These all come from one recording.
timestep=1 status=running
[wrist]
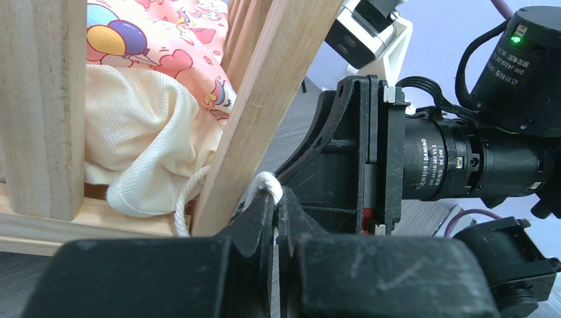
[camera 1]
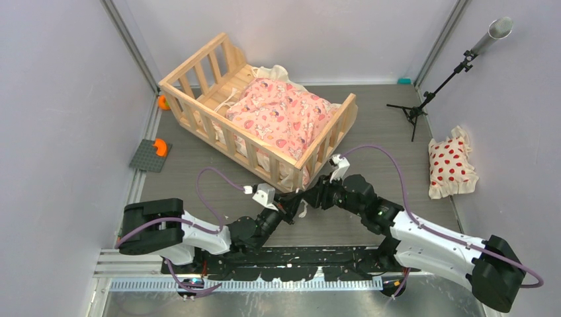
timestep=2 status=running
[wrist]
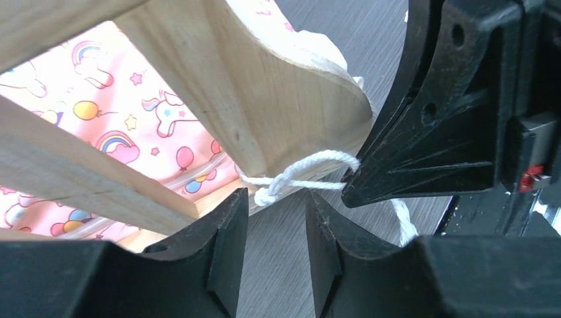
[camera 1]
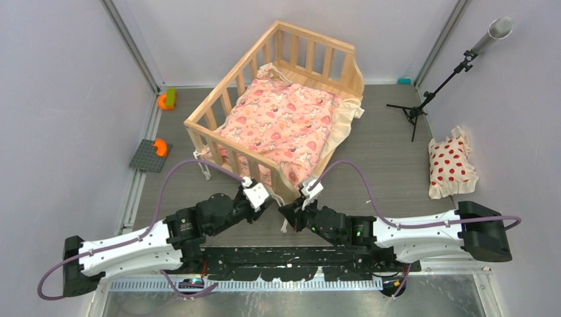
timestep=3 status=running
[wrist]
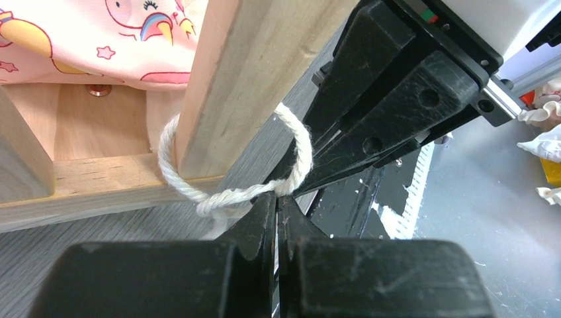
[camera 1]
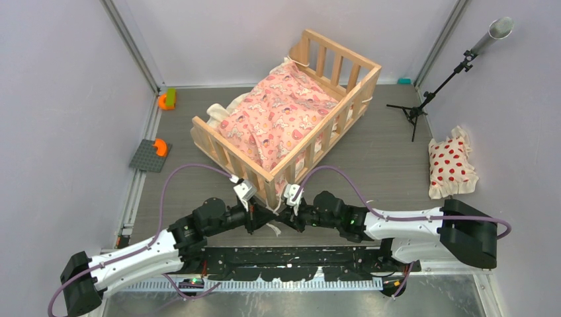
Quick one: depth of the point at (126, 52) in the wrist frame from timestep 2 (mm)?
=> 209 mm
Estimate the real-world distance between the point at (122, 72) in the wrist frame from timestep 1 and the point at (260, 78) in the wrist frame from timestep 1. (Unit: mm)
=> 69 mm
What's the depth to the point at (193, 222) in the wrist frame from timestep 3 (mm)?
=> 247 mm
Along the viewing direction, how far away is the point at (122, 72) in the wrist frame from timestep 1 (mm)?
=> 127 mm
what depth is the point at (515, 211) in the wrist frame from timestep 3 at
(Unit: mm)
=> 464 mm
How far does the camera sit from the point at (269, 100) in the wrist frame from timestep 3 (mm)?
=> 83 mm
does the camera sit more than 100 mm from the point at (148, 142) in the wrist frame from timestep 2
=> yes
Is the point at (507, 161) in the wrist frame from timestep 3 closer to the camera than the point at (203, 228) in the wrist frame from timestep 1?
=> no
